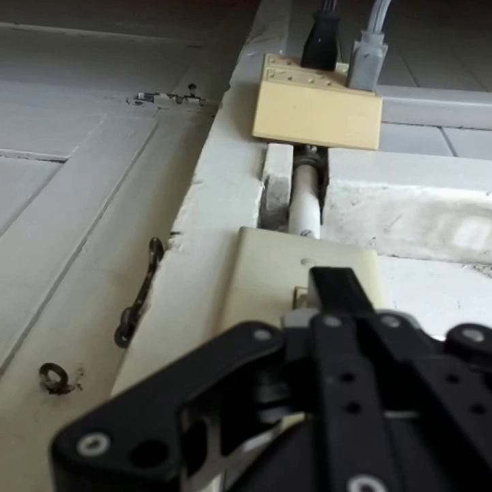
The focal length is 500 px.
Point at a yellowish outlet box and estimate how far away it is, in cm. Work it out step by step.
Pixel: (311, 111)
Edges: (258, 94), (381, 112)
Size in pixels = √((381 − 258)² + (112 − 94)²) = 124 px
Actual size ≈ 8.5 cm
Distance = focal length × actual size / size in pixels = 500 × 8.5 / 124 = 34.3 cm
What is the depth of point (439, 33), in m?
0.855
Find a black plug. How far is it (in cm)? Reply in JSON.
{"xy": [320, 46], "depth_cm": 37.4}
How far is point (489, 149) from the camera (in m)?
0.475
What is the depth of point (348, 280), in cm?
15.6
